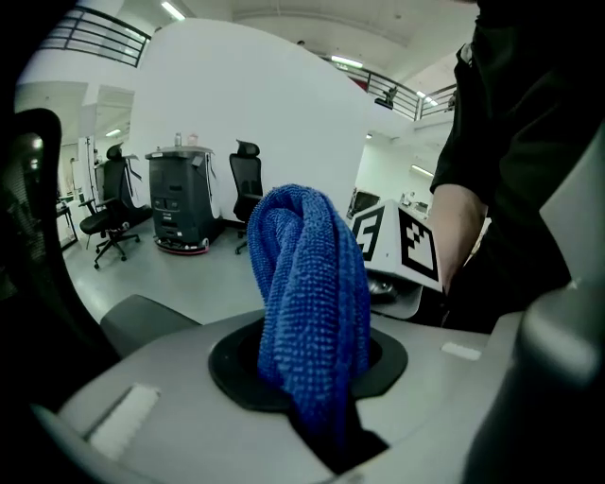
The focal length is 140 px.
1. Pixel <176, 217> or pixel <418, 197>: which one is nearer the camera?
pixel <176, 217>
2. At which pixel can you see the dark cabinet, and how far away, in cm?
<184, 203>, 108cm
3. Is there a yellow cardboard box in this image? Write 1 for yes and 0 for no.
0
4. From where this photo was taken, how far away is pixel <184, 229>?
117cm
